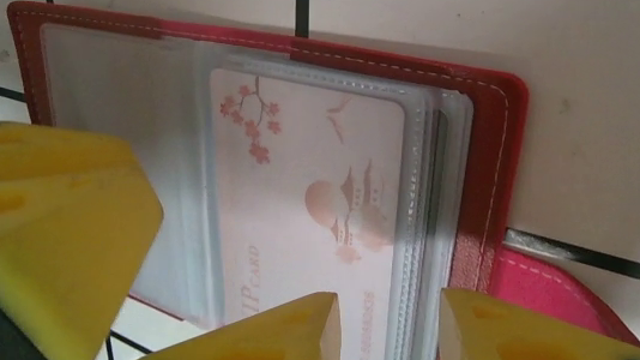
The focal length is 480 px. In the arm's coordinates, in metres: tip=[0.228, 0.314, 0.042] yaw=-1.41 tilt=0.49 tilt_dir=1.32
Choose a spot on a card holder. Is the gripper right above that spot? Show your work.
Card holder: pixel (124, 75)
Spot straight below the gripper: (431, 260)
Gap right in the picture: about -0.097 m
Gap up in the picture: about 0.041 m
Picture right, in the arm's axes = (cos(yaw), sin(yaw)) = (cos(-1.41), sin(-1.41)) = (0.160, -0.987)
Picture up, in the arm's axes = (-sin(yaw), cos(yaw)) = (0.987, 0.160)
Move = gap right * picture right + gap up * picture up = -0.097 * (0.160, -0.987) + 0.041 * (0.987, 0.160) = (0.025, 0.102) m
New position = tip + move = (0.228, 0.314) + (0.025, 0.102) = (0.253, 0.416) m
Length of the move = sqrt(0.025^2 + 0.102^2) = 0.105 m
Lined up (within 0.02 m)? 0.105 >= 0.02, so no
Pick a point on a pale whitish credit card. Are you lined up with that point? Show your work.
Pale whitish credit card: pixel (308, 159)
Spot straight below the gripper: (431, 260)
Gap right in the picture: about -0.031 m
Gap up in the picture: about 0.022 m
Picture right, in the arm's axes = (cos(yaw), sin(yaw)) = (cos(-1.41), sin(-1.41)) = (0.160, -0.987)
Picture up, in the arm's axes = (-sin(yaw), cos(yaw)) = (0.987, 0.160)
Move = gap right * picture right + gap up * picture up = -0.031 * (0.160, -0.987) + 0.022 * (0.987, 0.160) = (0.017, 0.034) m
New position = tip + move = (0.228, 0.314) + (0.017, 0.034) = (0.245, 0.348) m
Length of the move = sqrt(0.017^2 + 0.034^2) = 0.038 m
Lined up (within 0.02 m)? 0.038 >= 0.02, so no
